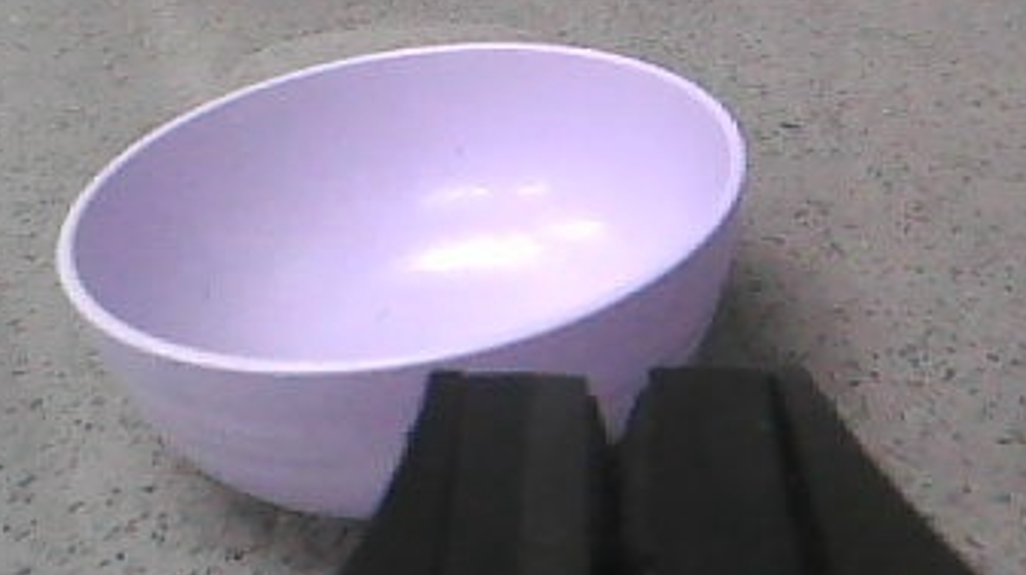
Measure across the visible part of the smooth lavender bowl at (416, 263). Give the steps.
Physical size ≈ 12.3 cm
Edges: (110, 368), (744, 152)
Apparent size = √((744 − 110)² + (368 − 152)²) = 670 px
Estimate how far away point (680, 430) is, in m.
0.101
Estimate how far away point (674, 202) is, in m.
0.325
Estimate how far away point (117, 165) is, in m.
0.314
